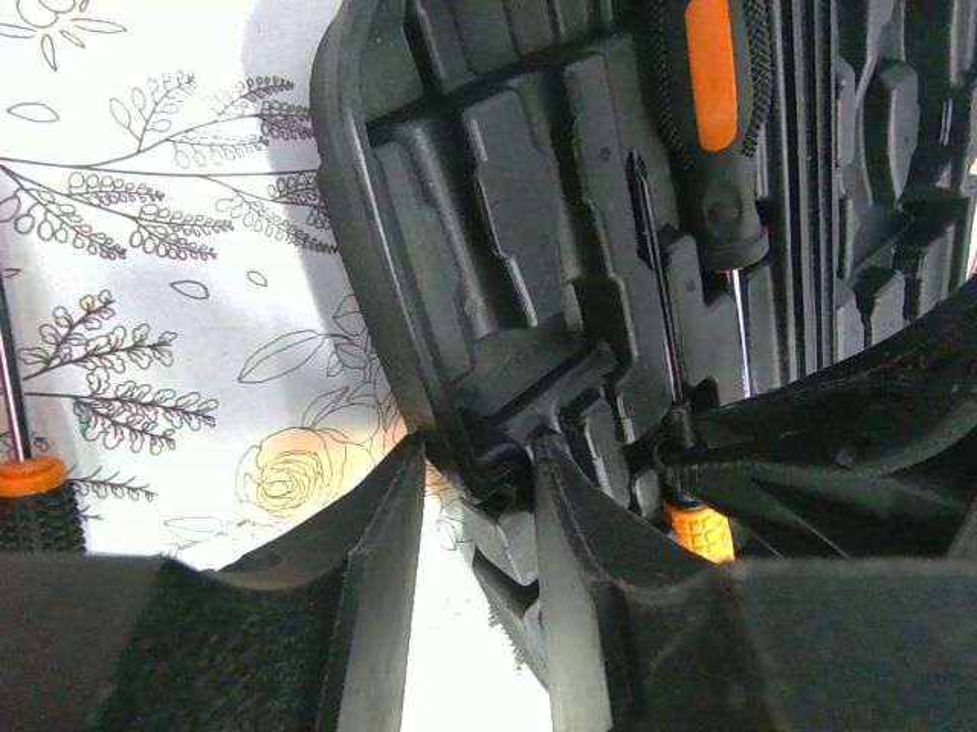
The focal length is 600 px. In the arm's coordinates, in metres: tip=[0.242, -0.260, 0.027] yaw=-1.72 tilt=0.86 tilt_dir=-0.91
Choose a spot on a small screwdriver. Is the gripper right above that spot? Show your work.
Small screwdriver: at (38, 504)
Spot straight below the gripper: (477, 448)
Gap right in the picture ≈ -0.088 m
Gap up in the picture ≈ 0.010 m (measured in the arm's xy plane; from this camera angle, the point appears below the landing spot)
Picture right, in the arm's axes = (cos(yaw), sin(yaw)) = (cos(-1.72), sin(-1.72)) = (-0.149, -0.989)
Picture up, in the arm's axes = (-sin(yaw), cos(yaw)) = (0.989, -0.149)
Move = gap right × picture right + gap up × picture up = -0.088 × (-0.149, -0.989) + 0.010 × (0.989, -0.149) = (0.023, 0.086) m
Goal = tip + move = (0.242, -0.260) + (0.023, 0.086) = (0.265, -0.174) m
Distance to move = √(0.023² + 0.086²) = 0.089 m
Lined up (within 0.02 m)? 0.089 ≥ 0.02, so no
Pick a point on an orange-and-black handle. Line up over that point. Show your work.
Orange-and-black handle: at (710, 44)
Spot straight below the gripper: (477, 448)
Gap right in the picture ≈ 0.057 m
Gap up in the picture ≈ 0.097 m
Picture right, in the arm's axes = (cos(yaw), sin(yaw)) = (cos(-1.72), sin(-1.72)) = (-0.149, -0.989)
Picture up, in the arm's axes = (-sin(yaw), cos(yaw)) = (0.989, -0.149)
Move = gap right × picture right + gap up × picture up = 0.057 × (-0.149, -0.989) + 0.097 × (0.989, -0.149) = (0.087, -0.071) m
Goal = tip + move = (0.242, -0.260) + (0.087, -0.071) = (0.329, -0.331) m
Distance to move = √(0.087² + (-0.071)²) = 0.112 m
Lined up before the move (within 0.02 m)? 0.112 ≥ 0.02, so no
